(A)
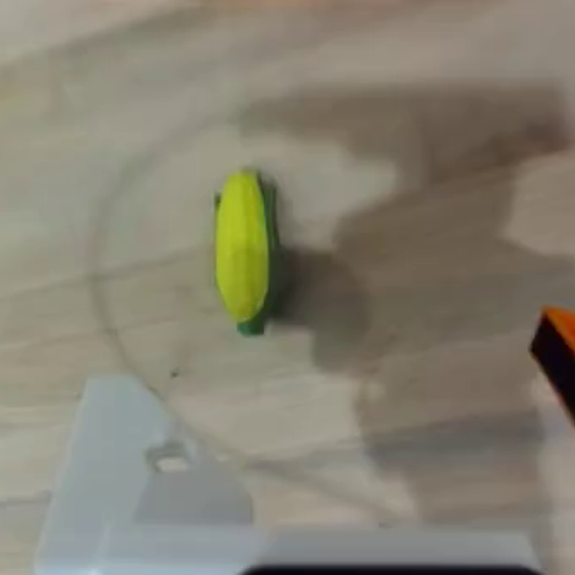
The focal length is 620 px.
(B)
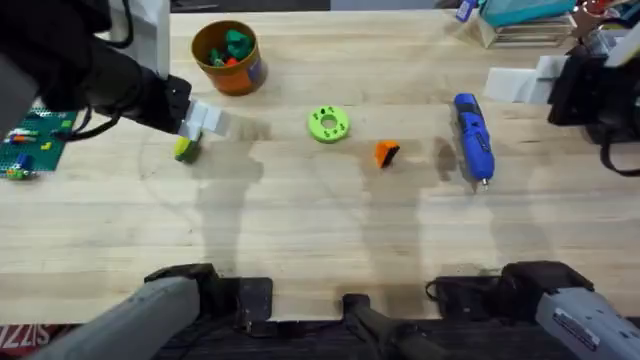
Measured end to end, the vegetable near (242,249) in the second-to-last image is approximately 3.6 inches.
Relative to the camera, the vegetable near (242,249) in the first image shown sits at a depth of 13.1 inches.
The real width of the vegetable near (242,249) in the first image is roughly 1.4 inches.
